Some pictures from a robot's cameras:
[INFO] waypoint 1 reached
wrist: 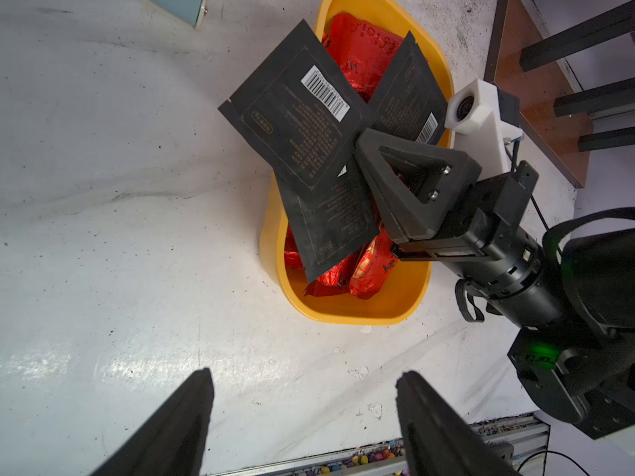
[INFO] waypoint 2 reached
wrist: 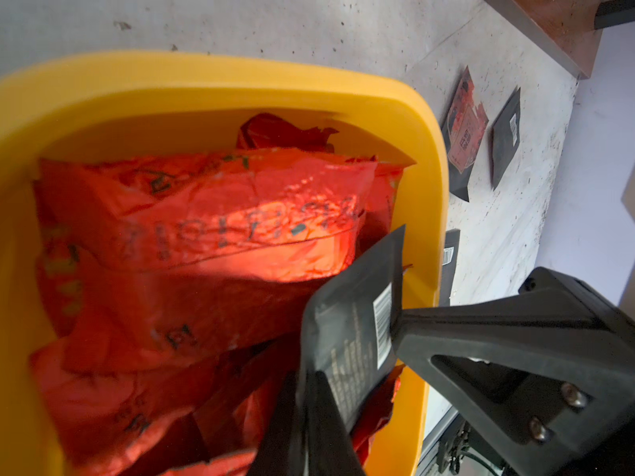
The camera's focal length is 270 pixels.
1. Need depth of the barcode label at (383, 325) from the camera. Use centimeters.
11.6 centimeters.
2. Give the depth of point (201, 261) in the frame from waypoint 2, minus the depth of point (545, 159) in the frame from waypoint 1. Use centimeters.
-49.8 centimeters.
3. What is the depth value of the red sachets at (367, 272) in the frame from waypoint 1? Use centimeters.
24.0 centimeters.
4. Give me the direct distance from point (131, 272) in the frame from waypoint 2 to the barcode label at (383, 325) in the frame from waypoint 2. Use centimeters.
9.5 centimeters.
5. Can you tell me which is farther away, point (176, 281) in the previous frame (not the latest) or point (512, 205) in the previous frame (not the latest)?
Point (176, 281) in the previous frame (not the latest).
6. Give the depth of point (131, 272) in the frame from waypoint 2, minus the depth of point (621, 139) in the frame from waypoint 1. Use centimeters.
-50.5 centimeters.
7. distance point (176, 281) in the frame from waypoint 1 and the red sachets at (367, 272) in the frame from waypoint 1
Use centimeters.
15.6 centimeters.
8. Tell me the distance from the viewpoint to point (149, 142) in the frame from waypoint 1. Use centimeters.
18.5 centimeters.
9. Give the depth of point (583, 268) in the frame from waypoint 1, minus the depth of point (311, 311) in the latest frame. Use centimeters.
8.8 centimeters.
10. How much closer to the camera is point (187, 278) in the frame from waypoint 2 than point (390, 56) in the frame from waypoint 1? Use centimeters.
15.4 centimeters.
